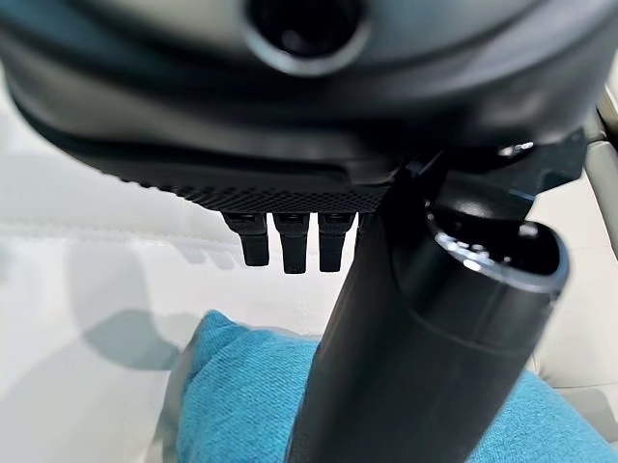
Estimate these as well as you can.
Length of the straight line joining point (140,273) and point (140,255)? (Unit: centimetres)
1.4 centimetres

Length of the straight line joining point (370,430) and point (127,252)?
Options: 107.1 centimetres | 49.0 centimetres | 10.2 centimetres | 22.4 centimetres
22.4 centimetres

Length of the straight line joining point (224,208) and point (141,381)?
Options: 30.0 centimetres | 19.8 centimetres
19.8 centimetres

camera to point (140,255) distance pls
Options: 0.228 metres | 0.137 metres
0.228 metres

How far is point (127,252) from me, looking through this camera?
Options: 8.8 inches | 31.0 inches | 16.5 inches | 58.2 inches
8.8 inches

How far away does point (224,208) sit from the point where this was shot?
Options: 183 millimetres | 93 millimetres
93 millimetres

